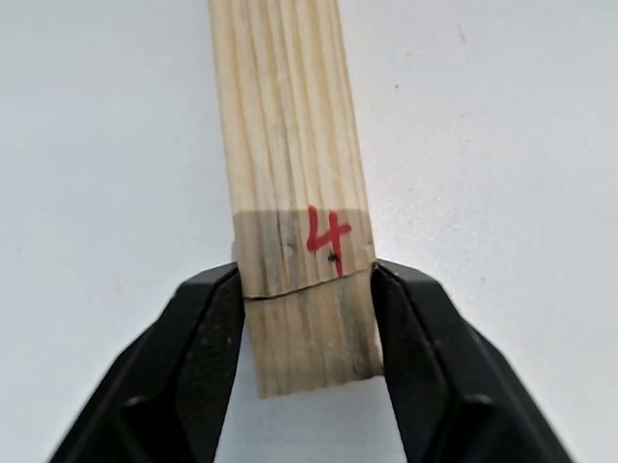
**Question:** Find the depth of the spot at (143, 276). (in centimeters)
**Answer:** 10.6 centimeters

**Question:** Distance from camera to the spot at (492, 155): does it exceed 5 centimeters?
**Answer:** yes

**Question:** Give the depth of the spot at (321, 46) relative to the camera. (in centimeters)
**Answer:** 10.1 centimeters

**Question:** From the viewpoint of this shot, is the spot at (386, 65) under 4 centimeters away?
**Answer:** no

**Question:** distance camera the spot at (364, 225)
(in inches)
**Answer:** 3.8 inches

